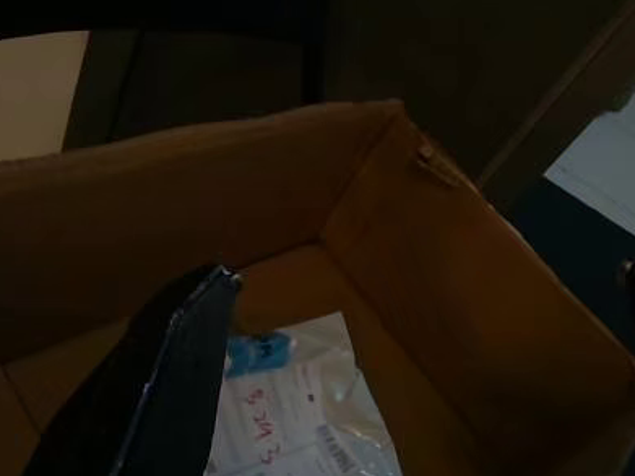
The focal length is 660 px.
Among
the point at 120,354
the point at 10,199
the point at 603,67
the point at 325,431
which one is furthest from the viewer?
the point at 603,67

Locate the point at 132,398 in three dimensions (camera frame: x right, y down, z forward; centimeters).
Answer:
(-2.0, 1.7, 7.4)

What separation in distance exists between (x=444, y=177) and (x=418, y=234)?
51 millimetres

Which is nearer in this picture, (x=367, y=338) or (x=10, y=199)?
(x=10, y=199)

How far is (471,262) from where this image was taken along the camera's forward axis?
18.88 inches

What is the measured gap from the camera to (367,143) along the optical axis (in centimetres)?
48.9

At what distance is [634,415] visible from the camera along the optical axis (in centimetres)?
40.0

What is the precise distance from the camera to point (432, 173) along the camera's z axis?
0.48 m

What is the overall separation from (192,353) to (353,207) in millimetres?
446

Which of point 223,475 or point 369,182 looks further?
point 369,182

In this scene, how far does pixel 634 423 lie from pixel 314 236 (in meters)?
0.28

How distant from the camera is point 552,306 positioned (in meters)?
0.45

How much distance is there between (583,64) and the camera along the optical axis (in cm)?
65.2

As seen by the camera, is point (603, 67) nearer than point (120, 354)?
No

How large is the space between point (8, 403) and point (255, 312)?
0.17 m

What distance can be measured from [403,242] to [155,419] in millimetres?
445

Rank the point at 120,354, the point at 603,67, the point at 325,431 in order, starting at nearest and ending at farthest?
the point at 120,354
the point at 325,431
the point at 603,67

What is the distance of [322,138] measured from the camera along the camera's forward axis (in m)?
0.44

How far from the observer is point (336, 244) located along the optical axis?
21.75 inches

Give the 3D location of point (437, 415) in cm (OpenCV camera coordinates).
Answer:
(9.2, 13.4, 50.3)

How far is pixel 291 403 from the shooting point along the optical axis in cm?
41.0

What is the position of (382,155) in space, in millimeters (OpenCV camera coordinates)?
(50, -63, 501)

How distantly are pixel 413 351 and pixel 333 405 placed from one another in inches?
4.89
